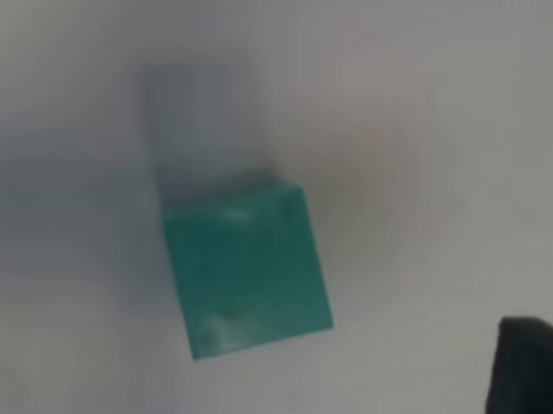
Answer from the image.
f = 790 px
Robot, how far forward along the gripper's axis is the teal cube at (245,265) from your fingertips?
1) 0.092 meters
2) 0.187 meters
1
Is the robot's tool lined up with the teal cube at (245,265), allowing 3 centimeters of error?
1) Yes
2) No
2
